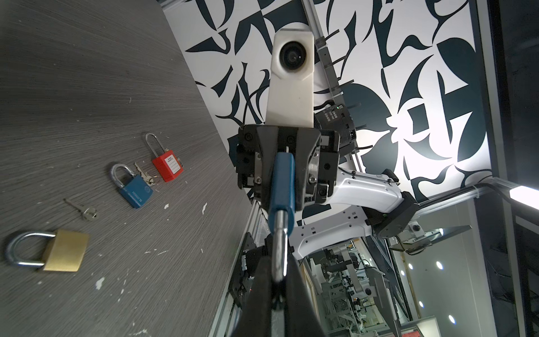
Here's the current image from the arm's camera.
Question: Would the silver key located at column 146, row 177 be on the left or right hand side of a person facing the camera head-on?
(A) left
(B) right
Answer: B

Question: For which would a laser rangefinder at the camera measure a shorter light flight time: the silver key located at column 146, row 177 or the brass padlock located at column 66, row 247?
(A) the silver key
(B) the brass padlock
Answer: B

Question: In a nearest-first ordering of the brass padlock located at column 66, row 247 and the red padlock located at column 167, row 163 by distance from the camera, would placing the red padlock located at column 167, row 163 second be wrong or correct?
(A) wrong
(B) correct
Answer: B

